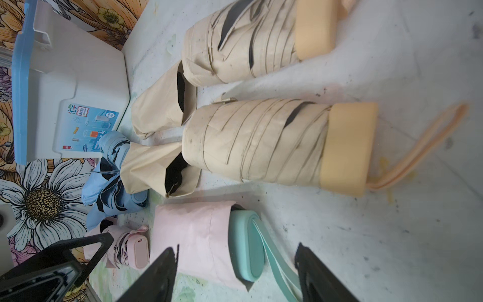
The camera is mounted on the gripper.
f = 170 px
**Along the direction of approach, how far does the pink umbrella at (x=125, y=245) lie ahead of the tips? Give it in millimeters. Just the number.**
141

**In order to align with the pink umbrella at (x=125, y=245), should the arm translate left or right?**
left

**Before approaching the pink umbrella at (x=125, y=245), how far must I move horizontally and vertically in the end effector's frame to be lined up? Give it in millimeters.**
201 left and 178 down

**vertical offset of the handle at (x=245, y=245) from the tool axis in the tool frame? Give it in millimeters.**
38 down

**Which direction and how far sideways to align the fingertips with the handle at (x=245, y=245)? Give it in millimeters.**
6 right

